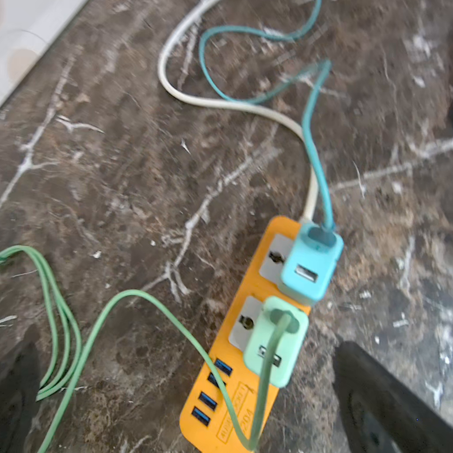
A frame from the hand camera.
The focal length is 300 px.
Want the plug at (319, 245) farther from the image centre? Push it from which side, right or left? -> left
If motion from the orange power strip's position to the teal charger cube at (289, 347)'s position continued one more equal step, would it end up to the left or right of the teal charger cube at (289, 347)? -> right
Coming at the teal charger cube at (289, 347) from the side nearest the gripper: is that from the right or left in the image? -> left
If the image is rotated 180 degrees, which side of the orange power strip does the plug end up on: left or right? -> left
